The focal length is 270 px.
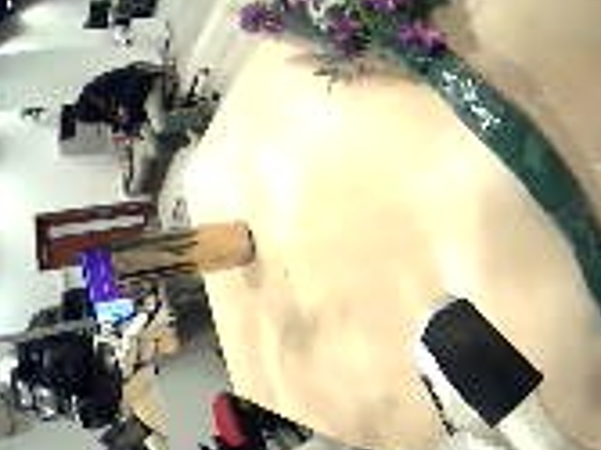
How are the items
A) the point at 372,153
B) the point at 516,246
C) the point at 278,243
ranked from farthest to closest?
1. the point at 278,243
2. the point at 372,153
3. the point at 516,246

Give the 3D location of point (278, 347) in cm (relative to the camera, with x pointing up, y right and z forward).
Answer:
(-25.7, -4.3, 54.5)

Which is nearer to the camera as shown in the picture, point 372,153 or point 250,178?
point 372,153

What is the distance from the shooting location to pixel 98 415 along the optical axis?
0.216 metres

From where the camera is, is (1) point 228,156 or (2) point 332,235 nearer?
(2) point 332,235

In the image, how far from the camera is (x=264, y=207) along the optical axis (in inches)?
21.04

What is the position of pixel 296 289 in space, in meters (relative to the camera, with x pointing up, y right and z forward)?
(-0.115, -0.005, 0.483)

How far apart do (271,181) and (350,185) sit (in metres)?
0.183

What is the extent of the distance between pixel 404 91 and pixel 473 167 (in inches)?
4.48

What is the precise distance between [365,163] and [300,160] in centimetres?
12.7

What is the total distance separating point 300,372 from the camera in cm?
49.9

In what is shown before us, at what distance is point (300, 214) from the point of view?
45.6 cm

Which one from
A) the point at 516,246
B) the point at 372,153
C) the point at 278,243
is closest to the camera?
the point at 516,246

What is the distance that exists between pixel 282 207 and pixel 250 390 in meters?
0.538

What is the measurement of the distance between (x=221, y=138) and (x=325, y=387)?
59.4cm

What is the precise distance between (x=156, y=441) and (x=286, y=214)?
1.296 ft

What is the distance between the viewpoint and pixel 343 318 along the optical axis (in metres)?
0.401

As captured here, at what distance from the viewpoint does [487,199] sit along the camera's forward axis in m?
0.237

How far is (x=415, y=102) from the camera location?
282 millimetres

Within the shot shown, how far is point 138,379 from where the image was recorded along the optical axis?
0.931 feet

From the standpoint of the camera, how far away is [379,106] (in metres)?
0.318

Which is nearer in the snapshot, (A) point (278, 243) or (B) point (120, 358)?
(B) point (120, 358)

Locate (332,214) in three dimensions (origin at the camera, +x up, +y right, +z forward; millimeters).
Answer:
(16, 47, 399)
